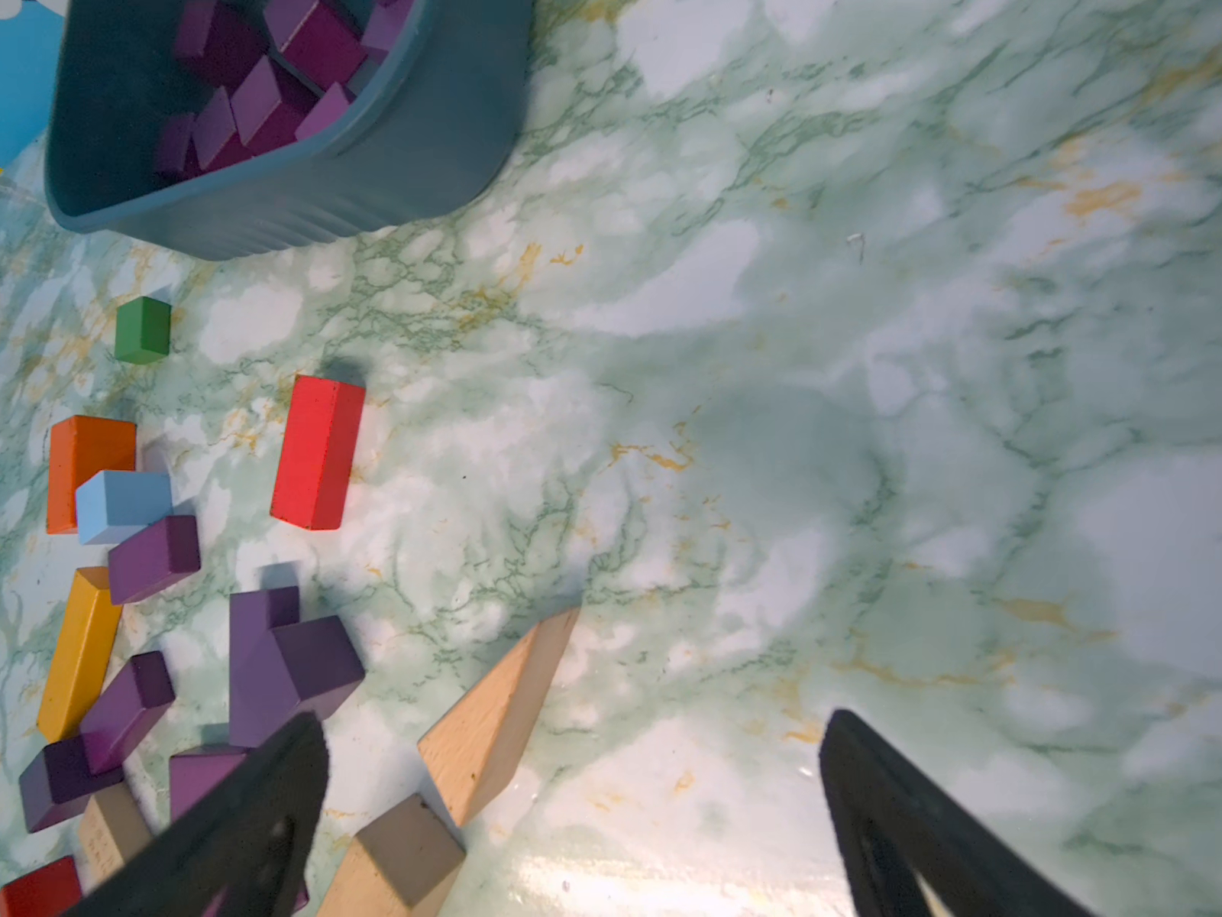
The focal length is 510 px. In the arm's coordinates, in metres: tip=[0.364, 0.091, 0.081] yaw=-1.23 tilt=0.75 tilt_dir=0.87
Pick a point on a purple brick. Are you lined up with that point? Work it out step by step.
Purple brick: pixel (156, 558)
Spot straight below the gripper: (659, 660)
Error right in the image ≈ -0.254 m
Error up in the image ≈ 0.023 m
Image right, in the arm's axes = (cos(yaw), sin(yaw)) = (cos(-1.23), sin(-1.23)) = (0.334, -0.942)
Image up, in the arm's axes = (-sin(yaw), cos(yaw)) = (0.942, 0.334)
Move = error right · image right + error up · image up = -0.254 · (0.334, -0.942) + 0.023 · (0.942, 0.334) = (-0.063, 0.247) m
Goal = tip + move = (0.364, 0.091) + (-0.063, 0.247) = (0.301, 0.338) m
Distance to move = √((-0.063)² + 0.247²) = 0.255 m
Lined up (within 0.02 m)? 0.255 ≥ 0.02, so no
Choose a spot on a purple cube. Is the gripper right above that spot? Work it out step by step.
Purple cube: pixel (273, 100)
Spot straight below the gripper: (659, 660)
Error right in the image ≈ -0.160 m
Error up in the image ≈ 0.214 m
Image right, in the arm's axes = (cos(yaw), sin(yaw)) = (cos(-1.23), sin(-1.23)) = (0.334, -0.942)
Image up, in the arm's axes = (-sin(yaw), cos(yaw)) = (0.942, 0.334)
Move = error right · image right + error up · image up = -0.160 · (0.334, -0.942) + 0.214 · (0.942, 0.334) = (0.148, 0.222) m
Goal = tip + move = (0.364, 0.091) + (0.148, 0.222) = (0.512, 0.313) m
Distance to move = √(0.148² + 0.222²) = 0.267 m
Lined up (within 0.02 m)? 0.267 ≥ 0.02, so no
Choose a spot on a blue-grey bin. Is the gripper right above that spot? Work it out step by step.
Blue-grey bin: pixel (416, 147)
Spot straight below the gripper: (659, 660)
Error right in the image ≈ -0.065 m
Error up in the image ≈ 0.154 m
Image right, in the arm's axes = (cos(yaw), sin(yaw)) = (cos(-1.23), sin(-1.23)) = (0.334, -0.942)
Image up, in the arm's axes = (-sin(yaw), cos(yaw)) = (0.942, 0.334)
Move = error right · image right + error up · image up = -0.065 · (0.334, -0.942) + 0.154 · (0.942, 0.334) = (0.123, 0.113) m
Goal = tip + move = (0.364, 0.091) + (0.123, 0.113) = (0.487, 0.204) m
Distance to move = √(0.123² + 0.113²) = 0.167 m
Lined up (within 0.02 m)? 0.167 ≥ 0.02, so no
